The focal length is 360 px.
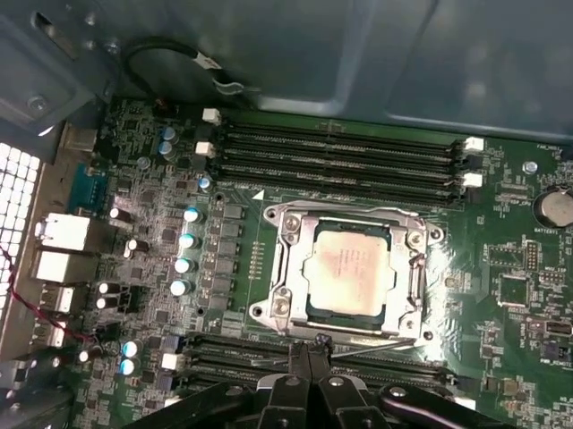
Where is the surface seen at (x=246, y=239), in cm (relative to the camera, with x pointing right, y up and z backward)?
(-2.2, -1.1, -20.6)

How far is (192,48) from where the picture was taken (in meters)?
0.171

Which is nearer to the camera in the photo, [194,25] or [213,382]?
[194,25]

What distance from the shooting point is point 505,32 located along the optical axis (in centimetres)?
13.2

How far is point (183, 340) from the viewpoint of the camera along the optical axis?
0.603 feet

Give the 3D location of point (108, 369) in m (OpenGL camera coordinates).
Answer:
(-0.099, -0.085, -0.197)

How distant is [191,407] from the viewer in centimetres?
9.5

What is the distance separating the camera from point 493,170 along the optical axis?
0.208 m

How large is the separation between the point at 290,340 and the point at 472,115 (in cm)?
16.0

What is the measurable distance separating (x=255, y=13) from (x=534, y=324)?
21.2 cm

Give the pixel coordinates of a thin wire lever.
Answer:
(382, 348)

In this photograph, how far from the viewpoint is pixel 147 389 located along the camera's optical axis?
19.5 cm

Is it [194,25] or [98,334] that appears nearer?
[194,25]

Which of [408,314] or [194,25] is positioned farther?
[408,314]

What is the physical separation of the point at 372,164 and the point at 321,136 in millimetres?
34

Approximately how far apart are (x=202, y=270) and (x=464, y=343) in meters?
0.151

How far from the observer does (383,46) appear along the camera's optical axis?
15.0cm

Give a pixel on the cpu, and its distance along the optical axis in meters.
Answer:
(347, 267), 0.193 meters

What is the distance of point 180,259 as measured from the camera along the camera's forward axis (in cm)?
19.8
